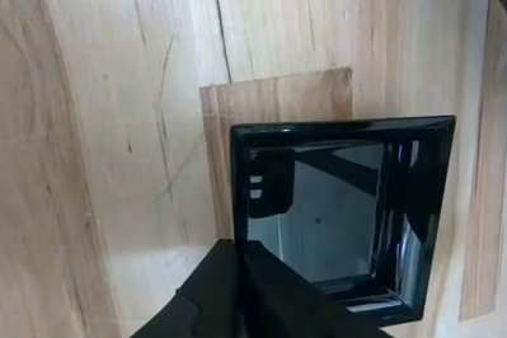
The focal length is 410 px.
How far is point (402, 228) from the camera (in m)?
0.13
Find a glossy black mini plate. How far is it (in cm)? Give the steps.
Pixel: (339, 181)
Edges: (234, 228), (438, 219)
Span in pixels = sqrt((438 - 234)^2 + (228 - 219)^2) = 204 px
Real span: about 6.4 cm
Depth = focal length * real span / span in pixels = 410 * 6.4 / 204 = 12.9 cm
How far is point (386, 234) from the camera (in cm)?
12.6
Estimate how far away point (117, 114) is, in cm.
10.4
